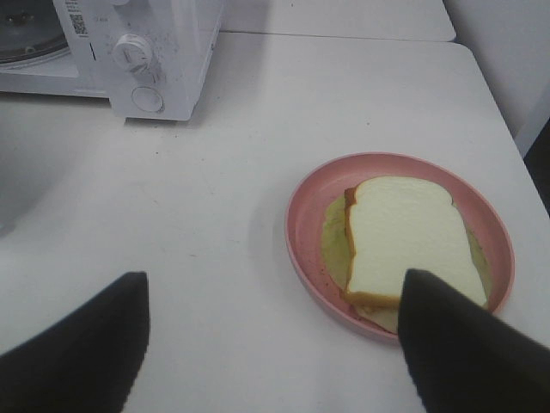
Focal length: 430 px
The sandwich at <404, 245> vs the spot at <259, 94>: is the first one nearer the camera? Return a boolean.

true

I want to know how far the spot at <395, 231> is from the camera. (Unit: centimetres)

37.8 cm

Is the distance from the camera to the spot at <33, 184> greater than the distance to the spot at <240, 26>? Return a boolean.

false

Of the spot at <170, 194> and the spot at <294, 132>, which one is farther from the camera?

the spot at <294, 132>

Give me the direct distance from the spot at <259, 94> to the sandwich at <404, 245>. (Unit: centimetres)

31.5 cm

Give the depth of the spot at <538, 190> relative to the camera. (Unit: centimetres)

54.9 cm

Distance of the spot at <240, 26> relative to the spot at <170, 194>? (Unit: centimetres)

37.0 cm

